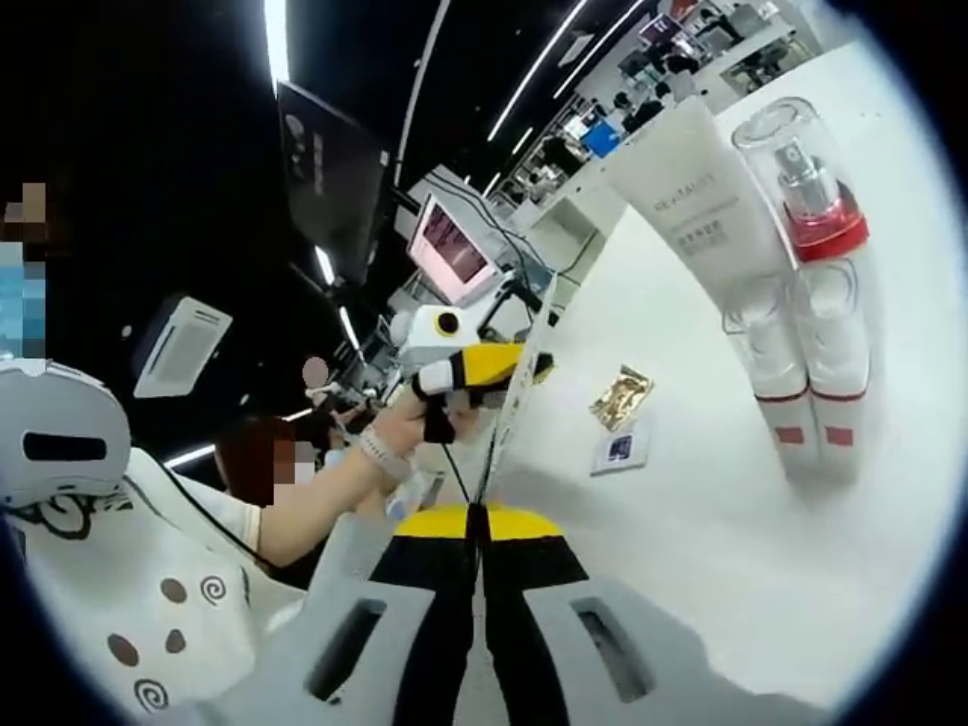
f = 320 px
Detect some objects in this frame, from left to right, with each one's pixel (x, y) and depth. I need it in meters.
1. computer monitor: [335, 170]; 0.527 m
2. white bracelet: [397, 468]; 0.343 m
3. computer monitor: [446, 256]; 0.737 m
4. blue box: [601, 138]; 2.037 m
5. white small packet: [625, 448]; 0.255 m
6. gold foil packet: [631, 387]; 0.302 m

